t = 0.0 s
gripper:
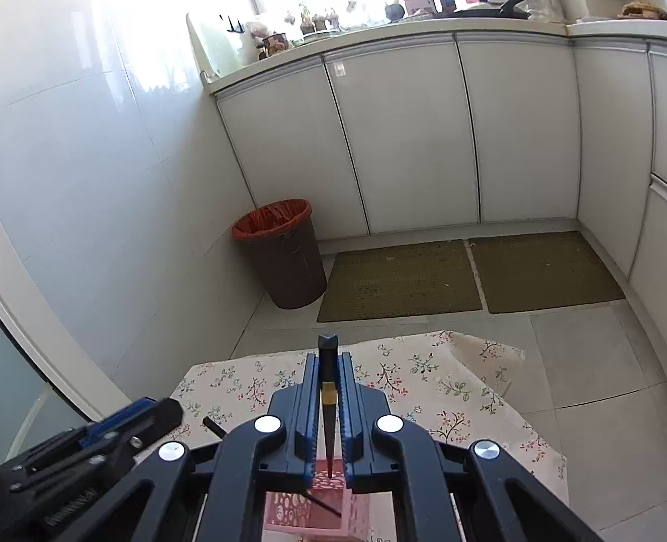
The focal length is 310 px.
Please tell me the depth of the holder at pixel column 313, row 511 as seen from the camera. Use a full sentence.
The camera sees the holder at pixel column 313, row 511 at a depth of 0.254 m.

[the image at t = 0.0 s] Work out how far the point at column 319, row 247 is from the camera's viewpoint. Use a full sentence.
In camera coordinates, the point at column 319, row 247 has a depth of 1.223 m.

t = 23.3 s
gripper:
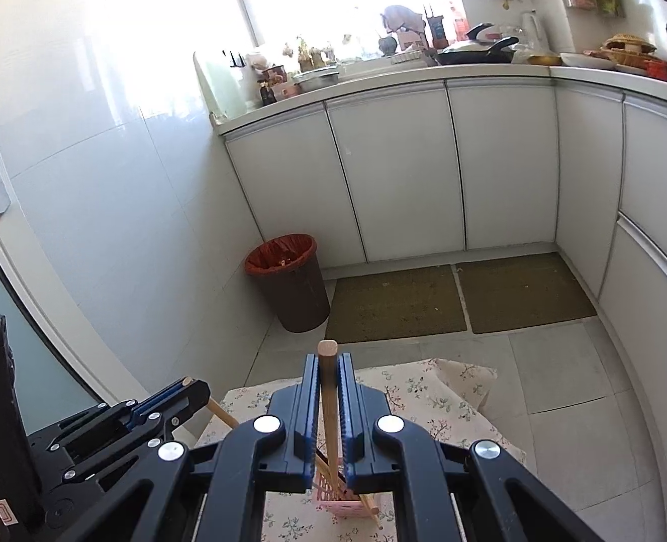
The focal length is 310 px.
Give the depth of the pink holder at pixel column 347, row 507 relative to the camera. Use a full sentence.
Along the camera's viewing axis, the pink holder at pixel column 347, row 507 is 0.320 m out.

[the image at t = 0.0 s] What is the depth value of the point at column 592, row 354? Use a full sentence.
The z-distance from the camera to the point at column 592, row 354 is 0.553 m.

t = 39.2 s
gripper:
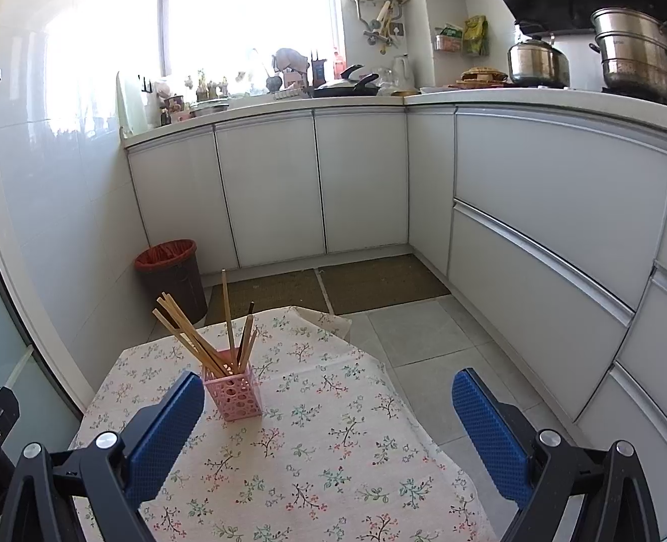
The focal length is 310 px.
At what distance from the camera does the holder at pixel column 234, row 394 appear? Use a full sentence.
The range from the camera to the holder at pixel column 234, row 394 is 0.438 m.

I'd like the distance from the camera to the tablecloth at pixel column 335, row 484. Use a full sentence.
The tablecloth at pixel column 335, row 484 has a depth from the camera of 0.352 m.

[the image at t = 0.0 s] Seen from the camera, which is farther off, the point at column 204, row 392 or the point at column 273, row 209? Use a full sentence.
Between the point at column 204, row 392 and the point at column 273, row 209, the one lying at greater depth is the point at column 273, row 209.

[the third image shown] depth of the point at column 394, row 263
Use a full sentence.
Looking through the camera, the point at column 394, row 263 is about 1.484 m away.

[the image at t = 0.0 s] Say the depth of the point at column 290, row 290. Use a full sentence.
The camera is separated from the point at column 290, row 290 by 0.993 m.

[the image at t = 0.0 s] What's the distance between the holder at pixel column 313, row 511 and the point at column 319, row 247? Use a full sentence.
The distance of the holder at pixel column 313, row 511 from the point at column 319, row 247 is about 1.028 m.

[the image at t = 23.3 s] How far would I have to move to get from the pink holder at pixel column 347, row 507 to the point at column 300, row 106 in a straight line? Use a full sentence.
The real-world distance between the pink holder at pixel column 347, row 507 and the point at column 300, row 106 is approximately 1.070 m.

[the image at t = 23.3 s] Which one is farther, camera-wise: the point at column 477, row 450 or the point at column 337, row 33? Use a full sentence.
Depth comparison of the point at column 477, row 450 and the point at column 337, row 33: the farther is the point at column 337, row 33.

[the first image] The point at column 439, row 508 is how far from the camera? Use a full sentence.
Relative to the camera, the point at column 439, row 508 sits at a depth of 0.050 m.

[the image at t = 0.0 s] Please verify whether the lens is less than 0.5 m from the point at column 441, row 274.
no

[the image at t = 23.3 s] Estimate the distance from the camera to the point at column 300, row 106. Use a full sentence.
The point at column 300, row 106 sits 0.939 m from the camera.

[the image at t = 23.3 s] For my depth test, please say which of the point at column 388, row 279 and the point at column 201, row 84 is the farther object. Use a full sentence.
In terms of distance to the camera, between the point at column 388, row 279 and the point at column 201, row 84 the larger belongs to the point at column 388, row 279.

